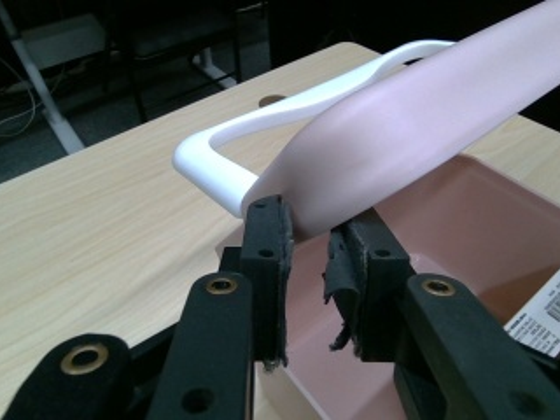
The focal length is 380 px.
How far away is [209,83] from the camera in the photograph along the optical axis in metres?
1.800

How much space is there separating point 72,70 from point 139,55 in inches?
35.32

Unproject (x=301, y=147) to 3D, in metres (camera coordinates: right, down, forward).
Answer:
(0.005, -0.015, 0.091)

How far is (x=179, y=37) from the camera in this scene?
126.1 cm

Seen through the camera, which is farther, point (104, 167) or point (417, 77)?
point (104, 167)

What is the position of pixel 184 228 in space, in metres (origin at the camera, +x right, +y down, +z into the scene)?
(-0.104, 0.020, 0.415)

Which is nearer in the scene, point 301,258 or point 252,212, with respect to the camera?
point 252,212

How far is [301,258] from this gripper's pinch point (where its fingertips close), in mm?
138

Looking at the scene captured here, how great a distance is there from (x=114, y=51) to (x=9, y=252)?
1735 millimetres

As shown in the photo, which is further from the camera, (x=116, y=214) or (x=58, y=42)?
(x=58, y=42)

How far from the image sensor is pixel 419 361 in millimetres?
74

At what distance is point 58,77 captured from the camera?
1.783m

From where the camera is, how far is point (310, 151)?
0.090m

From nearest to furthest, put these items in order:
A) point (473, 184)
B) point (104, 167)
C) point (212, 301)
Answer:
point (212, 301)
point (473, 184)
point (104, 167)

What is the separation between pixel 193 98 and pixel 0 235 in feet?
4.768

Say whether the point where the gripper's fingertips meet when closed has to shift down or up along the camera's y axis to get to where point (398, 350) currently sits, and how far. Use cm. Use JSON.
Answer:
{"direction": "down", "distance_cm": 2.2}

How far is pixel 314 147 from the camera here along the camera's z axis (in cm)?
8.9

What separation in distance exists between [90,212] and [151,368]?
1.362ft

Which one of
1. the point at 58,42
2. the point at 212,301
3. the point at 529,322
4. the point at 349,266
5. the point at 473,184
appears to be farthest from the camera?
the point at 58,42

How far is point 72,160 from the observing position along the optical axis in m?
0.497

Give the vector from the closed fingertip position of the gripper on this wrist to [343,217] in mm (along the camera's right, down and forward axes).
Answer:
(7, -6, -21)

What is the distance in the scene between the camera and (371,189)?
89 mm

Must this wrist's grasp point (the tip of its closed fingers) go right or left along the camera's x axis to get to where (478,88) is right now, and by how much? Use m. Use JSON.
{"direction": "right", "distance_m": 0.040}

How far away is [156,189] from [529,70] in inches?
16.12

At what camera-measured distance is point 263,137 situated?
1.721 ft

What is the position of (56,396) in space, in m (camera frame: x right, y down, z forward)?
(-0.030, 0.025, 0.051)

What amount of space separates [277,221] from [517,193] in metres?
0.254
